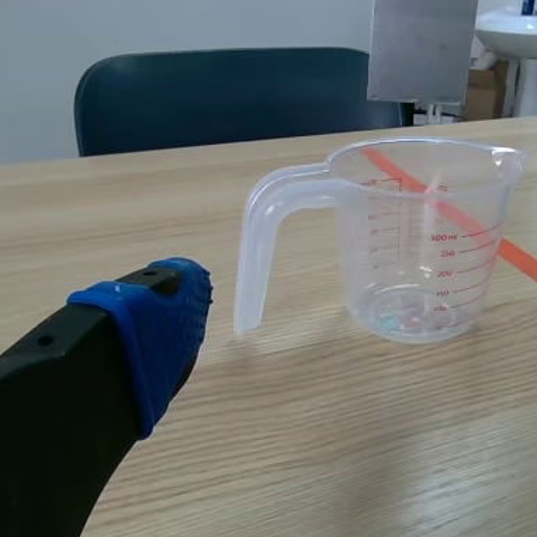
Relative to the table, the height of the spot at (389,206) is 8.0 centimeters.
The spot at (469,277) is 4.0 centimeters above the table.
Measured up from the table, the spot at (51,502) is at 10.4 centimeters.
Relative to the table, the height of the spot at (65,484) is 10.3 centimeters.
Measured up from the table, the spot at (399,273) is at 4.5 centimeters.
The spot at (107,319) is 12.0 centimeters above the table.
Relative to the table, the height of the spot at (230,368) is 0.0 centimeters.
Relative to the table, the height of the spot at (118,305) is 12.1 centimeters.
